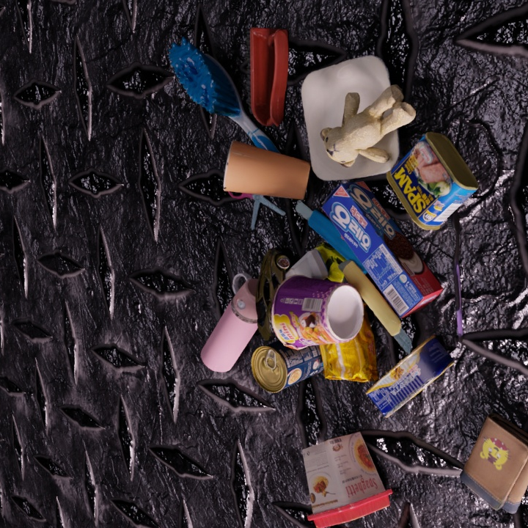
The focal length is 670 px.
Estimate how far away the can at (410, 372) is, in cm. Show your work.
Opposite edges: (375, 405), (444, 347)
Actual size across the line of sight ≈ 13.0 cm
Apparent size = √((444 − 375)² + (405 − 347)²) = 90 px
Depth = focal length × actual size / apparent size = 670 × 13.0 / 90 = 96.8 cm
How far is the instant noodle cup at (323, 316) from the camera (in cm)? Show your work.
Opposite edges: (271, 314), (364, 313)
Actual size across the line of sight ≈ 13.5 cm
Apparent size = √((364 − 271)² + (314 − 313)²) = 93 px
Depth = focal length × actual size / apparent size = 670 × 13.5 / 93 = 97.3 cm
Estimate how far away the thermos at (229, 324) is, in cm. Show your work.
Opposite edges: (256, 279), (215, 371)
Actual size across the line of sight ≈ 18.0 cm
Apparent size = √((256 − 215)² + (371 − 279)²) = 101 px
Depth = focal length × actual size / apparent size = 670 × 18.0 / 101 = 119.4 cm
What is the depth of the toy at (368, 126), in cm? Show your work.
Opposite edges: (399, 87), (330, 157)
Actual size across the line of sight ≈ 13.1 cm
Apparent size = √((399 − 330)² + (157 − 87)²) = 98 px
Depth = focal length × actual size / apparent size = 670 × 13.1 / 98 = 89.6 cm
